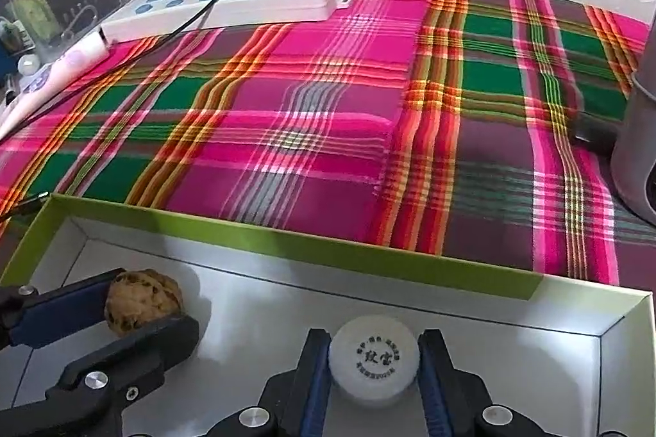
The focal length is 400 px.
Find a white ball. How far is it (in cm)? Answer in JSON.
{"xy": [374, 368], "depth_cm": 10.7}
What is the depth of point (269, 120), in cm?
20.0
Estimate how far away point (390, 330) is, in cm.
11.4
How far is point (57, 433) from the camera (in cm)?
6.4
